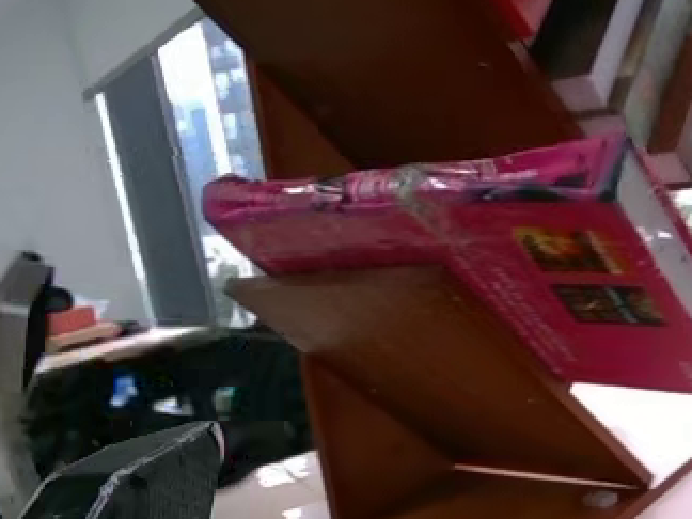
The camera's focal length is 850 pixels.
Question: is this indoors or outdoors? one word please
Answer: indoors

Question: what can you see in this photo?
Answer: a worn book, brown wooden shelving, a window, a cluttered dark area on the left and a black gripper finger at the bottom.

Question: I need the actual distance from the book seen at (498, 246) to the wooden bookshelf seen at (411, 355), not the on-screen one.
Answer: Close to 5.4 inches.

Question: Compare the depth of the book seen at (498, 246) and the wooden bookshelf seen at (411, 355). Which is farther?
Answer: The wooden bookshelf is the farther one.

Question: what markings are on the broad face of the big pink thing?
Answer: it has two small dark rectangular pictures and some faint lines of text.

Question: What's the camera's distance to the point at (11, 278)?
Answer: Looks like 14.6 inches.

